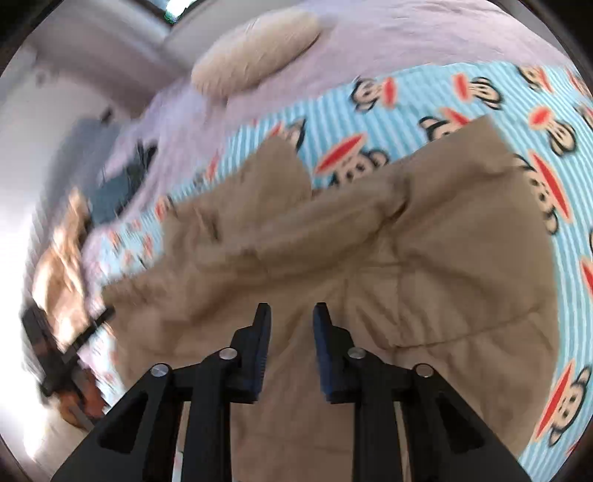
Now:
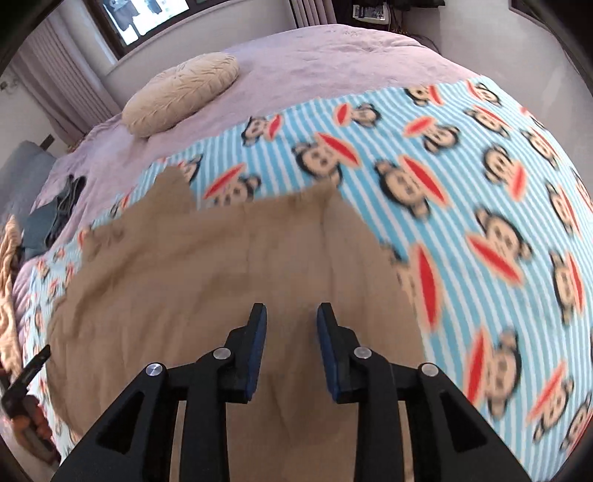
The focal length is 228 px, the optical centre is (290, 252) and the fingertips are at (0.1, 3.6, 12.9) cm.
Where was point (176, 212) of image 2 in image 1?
[288, 189]
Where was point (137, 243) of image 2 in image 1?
[237, 225]
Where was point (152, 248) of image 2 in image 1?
[260, 230]
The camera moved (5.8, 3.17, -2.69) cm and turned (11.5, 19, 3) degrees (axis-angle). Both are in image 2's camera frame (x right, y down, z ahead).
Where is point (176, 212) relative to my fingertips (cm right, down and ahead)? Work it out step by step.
Match in image 1: (288, 189)
Lens distortion: too large to triangulate
Estimated depth ≈ 21.1 cm
Right of the camera ≈ -11.7 cm
Down from the camera ≈ -4.2 cm
Offset = (right, down, depth) - fingertips = (-11.7, -4.2, 21.1) - (0.1, 3.6, 12.9) = (-11.8, -7.8, 8.2) cm
Would the fingertips close on that exact spot? no
